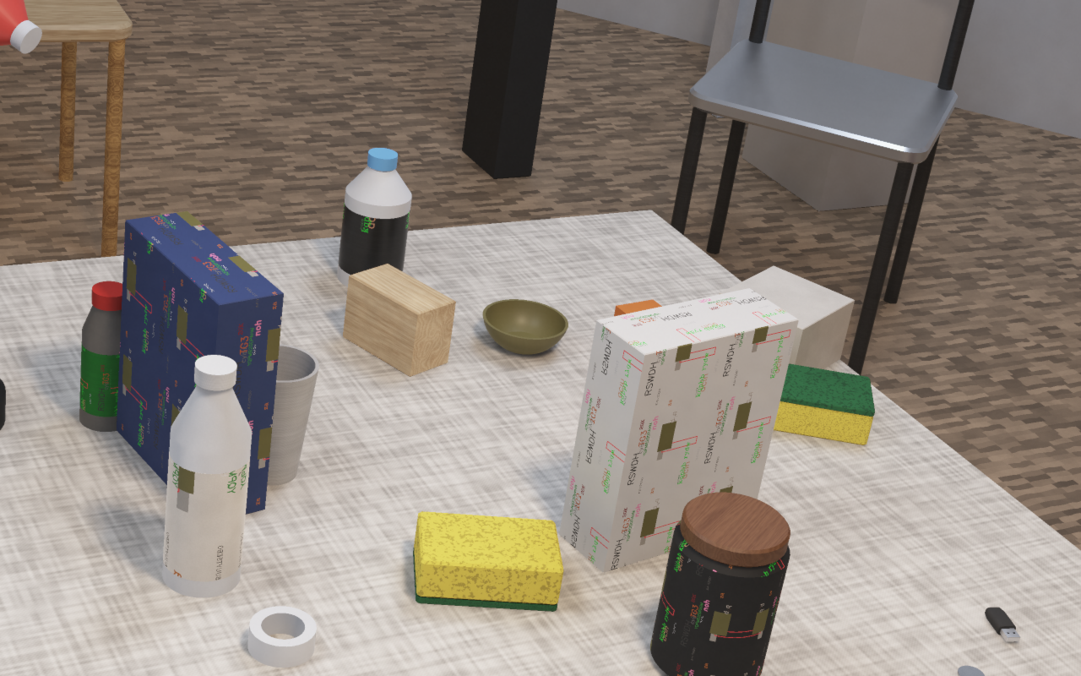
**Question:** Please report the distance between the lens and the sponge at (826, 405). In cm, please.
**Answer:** 173 cm

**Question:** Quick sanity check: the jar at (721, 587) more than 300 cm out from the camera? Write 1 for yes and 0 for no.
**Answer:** 0

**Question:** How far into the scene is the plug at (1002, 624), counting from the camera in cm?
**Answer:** 149 cm

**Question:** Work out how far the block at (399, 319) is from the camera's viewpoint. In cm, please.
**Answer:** 173 cm

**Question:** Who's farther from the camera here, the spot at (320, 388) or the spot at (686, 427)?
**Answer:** the spot at (320, 388)

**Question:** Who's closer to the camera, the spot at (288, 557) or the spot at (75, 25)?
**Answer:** the spot at (288, 557)

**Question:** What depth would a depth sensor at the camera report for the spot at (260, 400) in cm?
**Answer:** 145 cm

